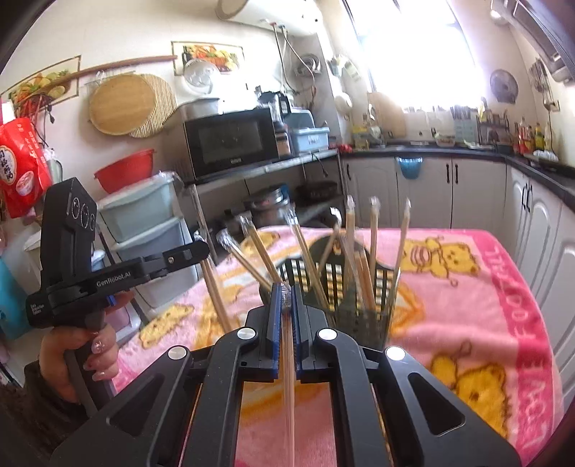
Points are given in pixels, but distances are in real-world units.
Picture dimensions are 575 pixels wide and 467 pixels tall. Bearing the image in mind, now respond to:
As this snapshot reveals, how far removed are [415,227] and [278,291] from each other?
5.291ft

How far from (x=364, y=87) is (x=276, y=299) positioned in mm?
2239

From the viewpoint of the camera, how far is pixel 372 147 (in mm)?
1577

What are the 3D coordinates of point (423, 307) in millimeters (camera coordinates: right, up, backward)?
(240, -123, -315)

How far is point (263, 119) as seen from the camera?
88.4 centimetres

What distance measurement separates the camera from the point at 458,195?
43.07 inches

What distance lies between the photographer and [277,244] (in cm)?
69.1

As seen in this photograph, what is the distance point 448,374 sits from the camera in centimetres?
18.7

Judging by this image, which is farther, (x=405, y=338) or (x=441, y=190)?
(x=441, y=190)

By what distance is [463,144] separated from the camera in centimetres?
120.9

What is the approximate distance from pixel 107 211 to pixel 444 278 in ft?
3.277

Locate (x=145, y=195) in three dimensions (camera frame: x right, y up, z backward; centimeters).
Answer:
(-50.2, 14.5, -66.6)

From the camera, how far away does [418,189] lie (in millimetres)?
1281

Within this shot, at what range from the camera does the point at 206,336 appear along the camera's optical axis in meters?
0.367

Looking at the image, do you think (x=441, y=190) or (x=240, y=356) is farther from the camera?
(x=441, y=190)

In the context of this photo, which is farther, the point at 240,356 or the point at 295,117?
the point at 295,117

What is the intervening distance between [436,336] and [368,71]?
231.8cm

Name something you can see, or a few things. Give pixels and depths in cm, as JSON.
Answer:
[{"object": "black microwave", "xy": [229, 142], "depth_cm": 85.3}, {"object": "dark slotted utensil holder", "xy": [360, 328], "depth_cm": 22.9}]
